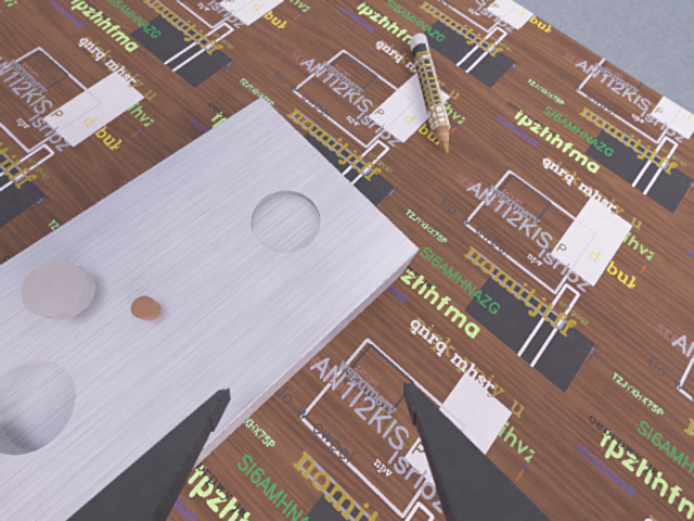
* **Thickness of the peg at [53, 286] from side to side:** 0.03 meters
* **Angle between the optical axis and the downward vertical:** 20 degrees
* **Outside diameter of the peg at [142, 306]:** 0.01 meters
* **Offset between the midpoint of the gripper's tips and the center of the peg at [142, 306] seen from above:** 0.09 meters
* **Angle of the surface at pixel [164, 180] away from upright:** 90 degrees
